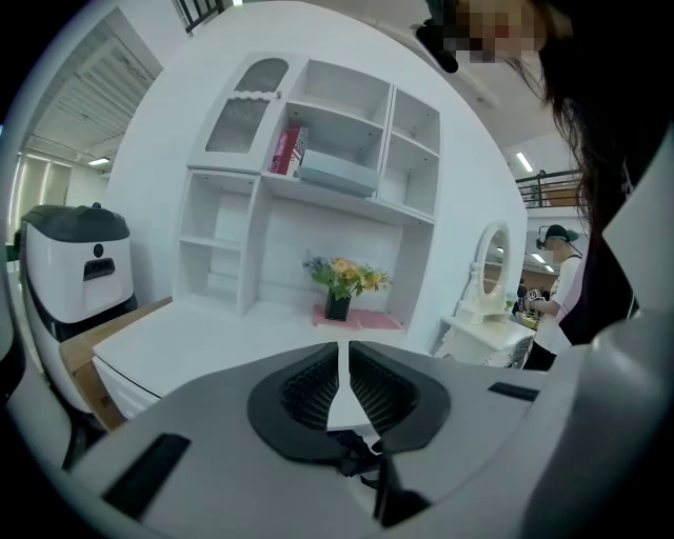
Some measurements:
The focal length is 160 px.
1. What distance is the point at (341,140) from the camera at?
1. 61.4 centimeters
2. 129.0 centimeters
1
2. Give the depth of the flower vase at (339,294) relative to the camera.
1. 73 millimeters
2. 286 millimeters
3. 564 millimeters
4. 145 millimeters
3
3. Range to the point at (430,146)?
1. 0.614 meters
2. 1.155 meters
1
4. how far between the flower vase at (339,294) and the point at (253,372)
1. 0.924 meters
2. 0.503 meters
2
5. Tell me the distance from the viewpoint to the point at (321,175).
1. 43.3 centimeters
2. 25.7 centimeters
1
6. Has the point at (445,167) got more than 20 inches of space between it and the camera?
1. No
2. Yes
2
